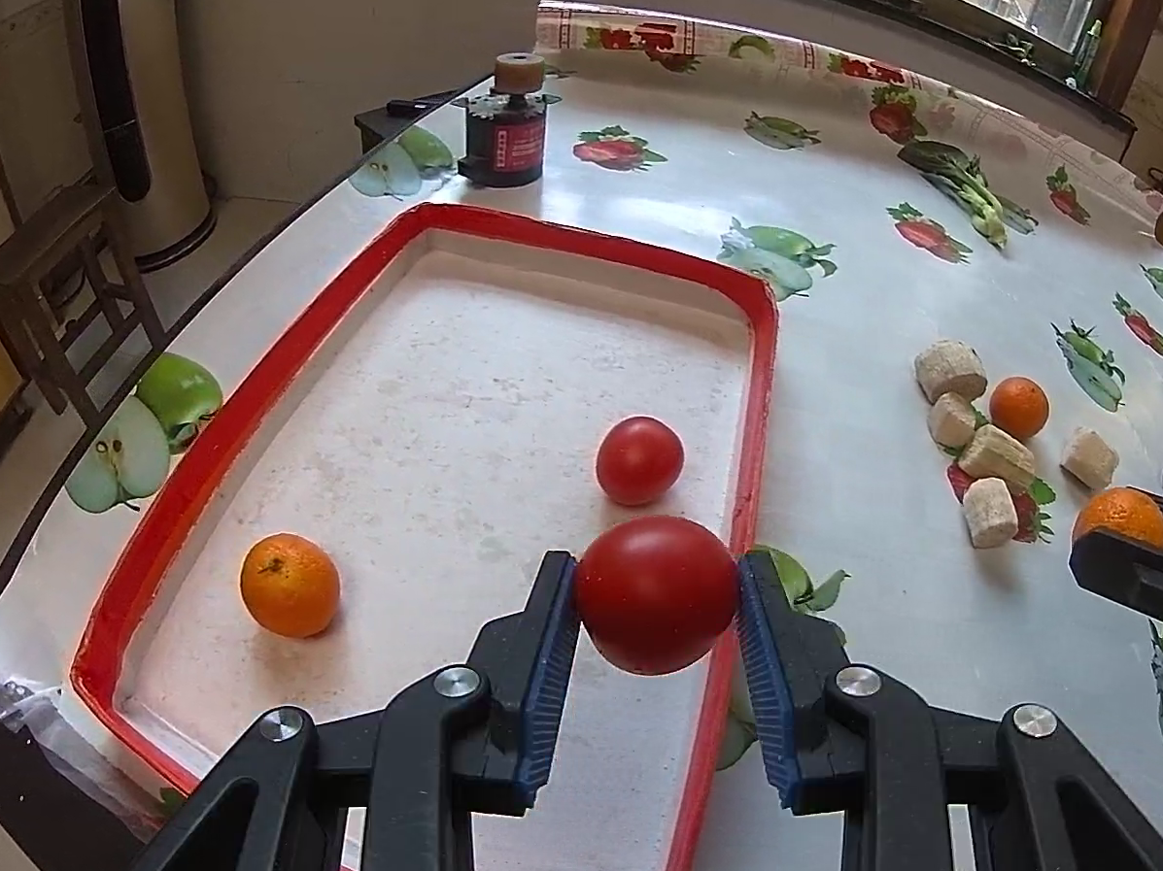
Prompt: Sweeping the orange located at (288, 581) away from the red tomato located at (638, 462) means moving it which way in the image, left or right?
(A) left (B) right
Response: A

Prompt: If a laser dot intended for the orange located at (288, 581) fell on the red tomato located at (638, 462), would the dot be off to the left or right of where it should be?
(A) right (B) left
Response: A

